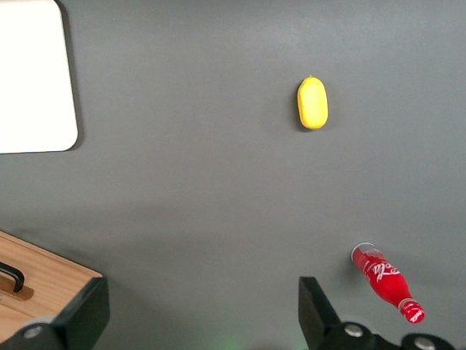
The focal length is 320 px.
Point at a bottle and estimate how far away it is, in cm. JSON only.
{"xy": [385, 283], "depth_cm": 51.1}
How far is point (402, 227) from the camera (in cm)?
62.3
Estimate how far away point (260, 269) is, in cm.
64.4
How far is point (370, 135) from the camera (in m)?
0.586
